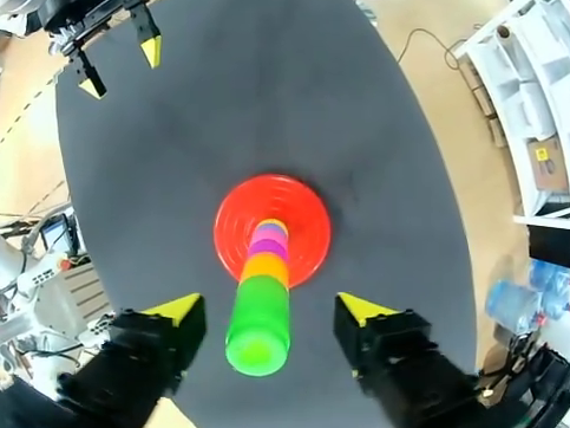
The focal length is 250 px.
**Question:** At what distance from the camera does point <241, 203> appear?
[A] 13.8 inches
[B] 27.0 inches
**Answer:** [A] 13.8 inches

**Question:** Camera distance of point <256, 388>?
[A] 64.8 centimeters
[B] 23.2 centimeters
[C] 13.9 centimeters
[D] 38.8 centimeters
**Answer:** [D] 38.8 centimeters

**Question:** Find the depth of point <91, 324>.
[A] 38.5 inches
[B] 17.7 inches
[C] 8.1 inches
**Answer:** [B] 17.7 inches

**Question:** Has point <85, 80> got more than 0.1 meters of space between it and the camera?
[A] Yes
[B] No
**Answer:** [A] Yes

